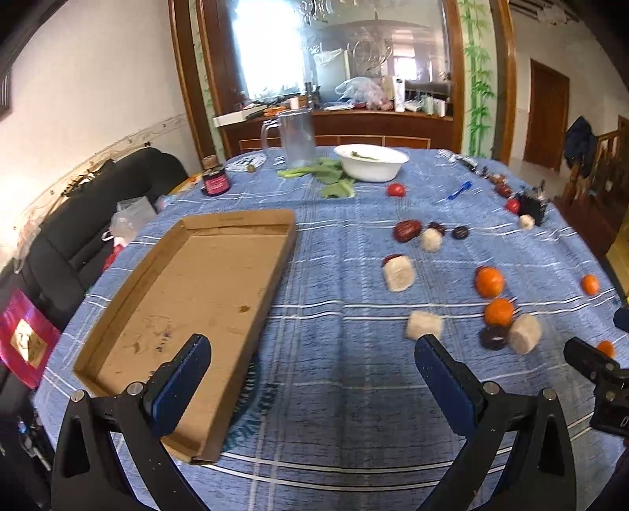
**Question:** Which one is closer to the lens, the empty cardboard tray at (189,307) or the desk at (334,393), in this image?
**Answer:** It looks like the desk is nearer.

**Question:** Is it the case that pixel (226,111) lies farther from the camera than pixel (382,443)? Write 1 for yes and 0 for no.
**Answer:** 1

**Question:** Can you tell how far pixel (433,426) is from the camera?
**Answer:** I'd say 13.7 cm.

**Question:** how far apart the desk at (334,393) and the empty cardboard tray at (189,307)
**Answer:** That's roughly 19.0 cm.

**Question:** Quick one: depth of pixel (177,442)?
**Answer:** That's 14.0 cm.

**Question:** which is deeper pixel (315,263) or pixel (361,153)
**Answer:** It would be pixel (361,153).

